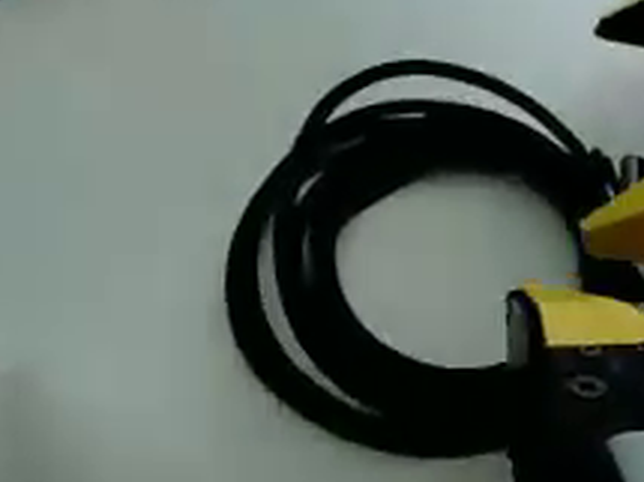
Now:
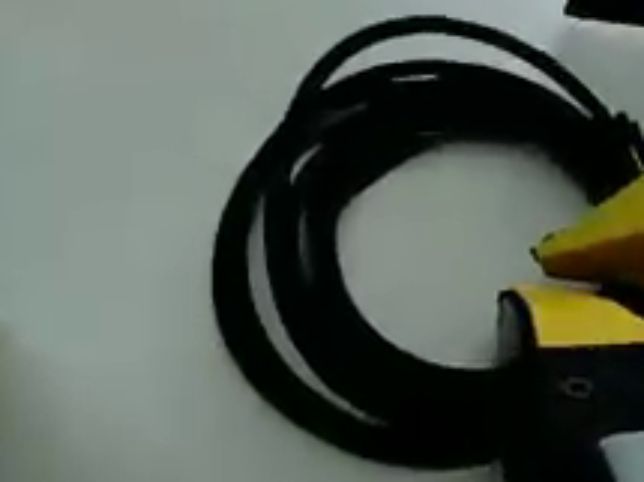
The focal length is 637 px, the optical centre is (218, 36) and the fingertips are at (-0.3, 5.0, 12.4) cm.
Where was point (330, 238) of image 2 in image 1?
[331, 253]
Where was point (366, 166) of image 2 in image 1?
[363, 191]
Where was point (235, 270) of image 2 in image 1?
[246, 281]
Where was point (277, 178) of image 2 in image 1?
[284, 200]
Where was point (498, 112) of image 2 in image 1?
[484, 146]
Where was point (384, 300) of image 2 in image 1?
[382, 310]
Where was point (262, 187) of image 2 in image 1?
[271, 207]
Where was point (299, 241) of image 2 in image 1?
[303, 256]
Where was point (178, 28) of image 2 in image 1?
[197, 66]
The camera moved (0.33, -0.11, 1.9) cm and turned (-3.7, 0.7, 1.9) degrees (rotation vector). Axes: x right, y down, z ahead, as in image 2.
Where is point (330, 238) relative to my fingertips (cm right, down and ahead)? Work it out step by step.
Same point in image 1: (331, 253)
Lens distortion: too large to triangulate
Depth by eye ≈ 13.5 cm
Right of the camera ≈ 2.5 cm
Down from the camera ≈ 4.5 cm
From the fingertips = (right, down, depth) - fingertips = (2.5, 4.5, 13.5) - (-0.3, 5.0, 12.4) = (2.8, -0.5, 1.1) cm
If I closed now, would that point be between the fingertips? maybe
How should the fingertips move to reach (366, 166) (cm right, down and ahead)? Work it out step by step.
Same point in image 1: (363, 191)
Lens distortion: too large to triangulate
Depth by eye ≈ 15.2 cm
Right of the camera ≈ 3.7 cm
Down from the camera ≈ 3.2 cm
From the fingertips = (right, down, depth) - fingertips = (3.7, 3.2, 15.2) - (-0.3, 5.0, 12.4) = (4.0, -1.8, 2.8) cm
If I closed now, would that point be between the fingertips? no
